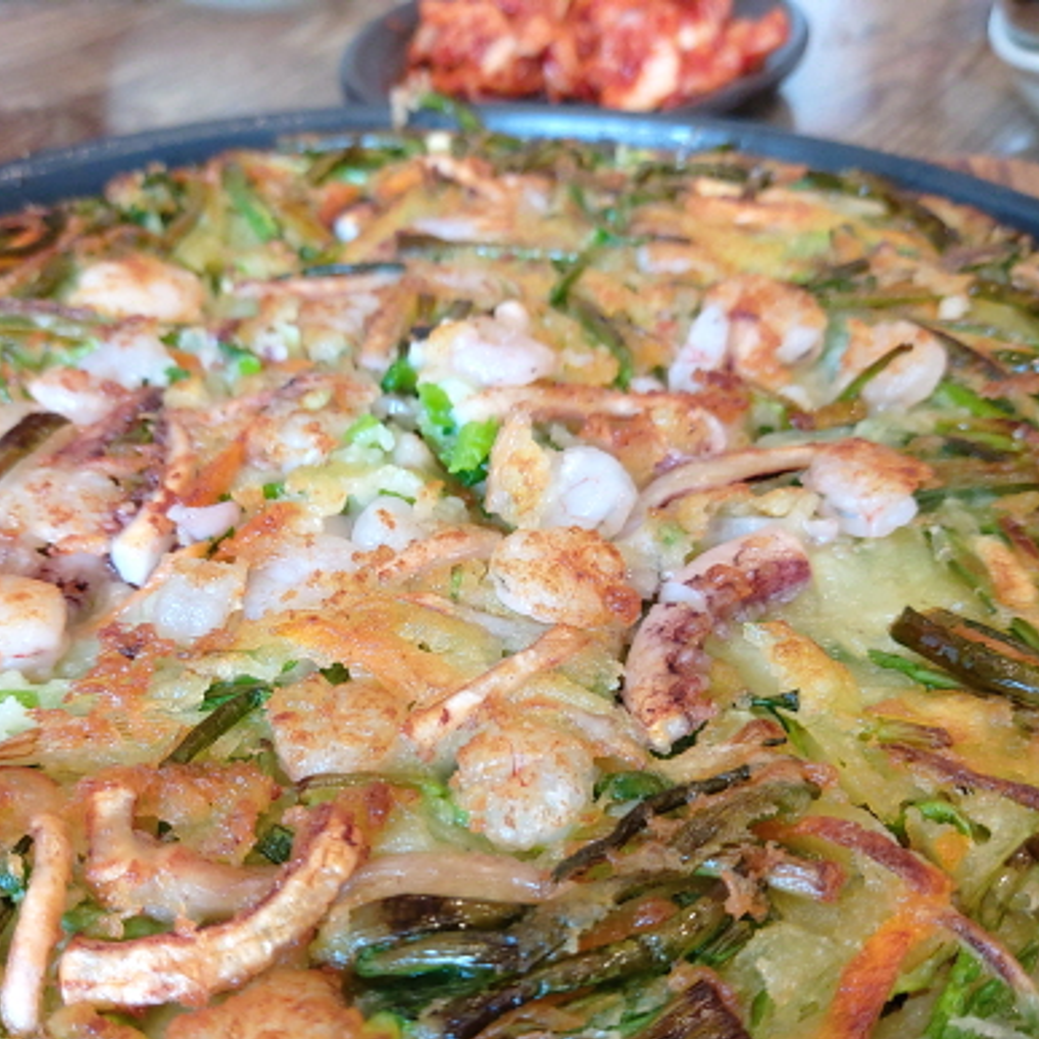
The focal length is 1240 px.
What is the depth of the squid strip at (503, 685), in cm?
15.8
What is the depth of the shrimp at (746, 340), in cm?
23.0
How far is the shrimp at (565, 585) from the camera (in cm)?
18.3
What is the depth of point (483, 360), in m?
0.232
